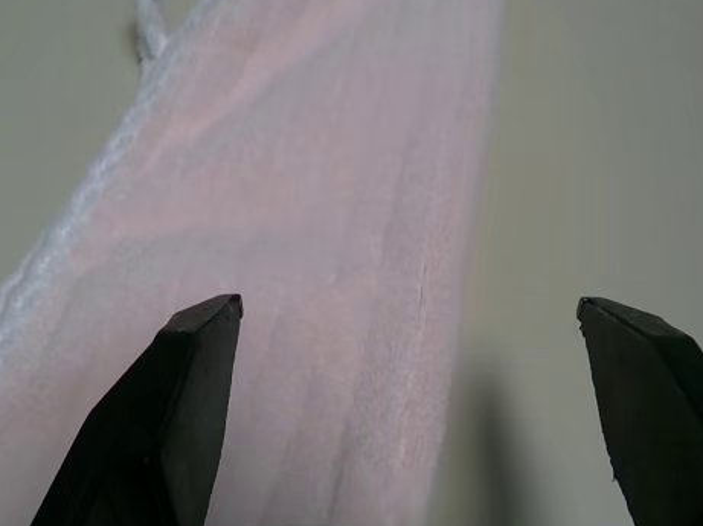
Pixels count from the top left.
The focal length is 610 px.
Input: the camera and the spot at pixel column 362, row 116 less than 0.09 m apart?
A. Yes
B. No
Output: B. No
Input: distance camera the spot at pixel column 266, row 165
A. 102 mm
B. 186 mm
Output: B. 186 mm
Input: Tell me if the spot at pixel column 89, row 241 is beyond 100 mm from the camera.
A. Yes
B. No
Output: A. Yes
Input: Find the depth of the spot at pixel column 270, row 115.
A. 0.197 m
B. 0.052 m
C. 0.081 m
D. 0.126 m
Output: A. 0.197 m
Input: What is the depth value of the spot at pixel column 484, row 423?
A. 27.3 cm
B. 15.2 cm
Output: B. 15.2 cm
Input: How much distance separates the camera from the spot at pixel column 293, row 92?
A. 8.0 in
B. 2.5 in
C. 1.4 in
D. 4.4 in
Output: A. 8.0 in
